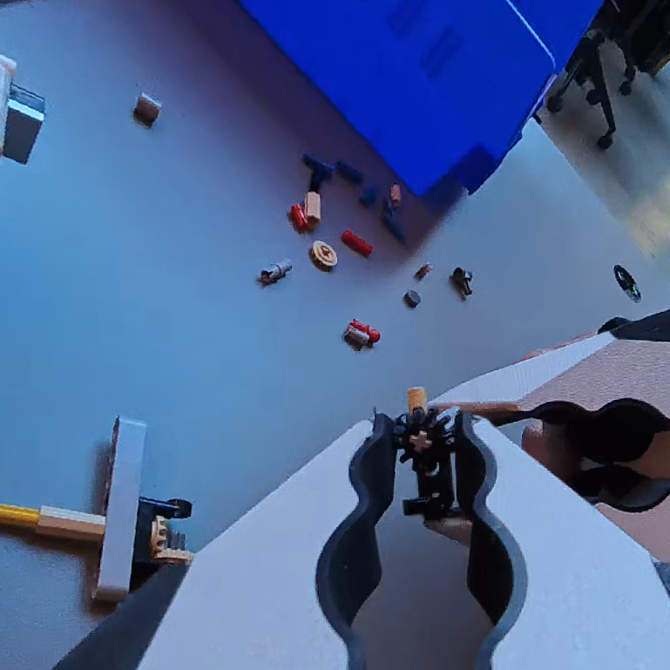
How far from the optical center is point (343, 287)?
0.334 metres

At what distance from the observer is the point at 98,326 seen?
24.4 centimetres

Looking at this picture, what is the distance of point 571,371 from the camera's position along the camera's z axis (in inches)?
7.60

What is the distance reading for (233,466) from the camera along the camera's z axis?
24.0 cm

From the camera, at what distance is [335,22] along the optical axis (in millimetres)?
395

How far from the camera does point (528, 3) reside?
53.4cm

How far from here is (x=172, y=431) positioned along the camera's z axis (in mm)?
235
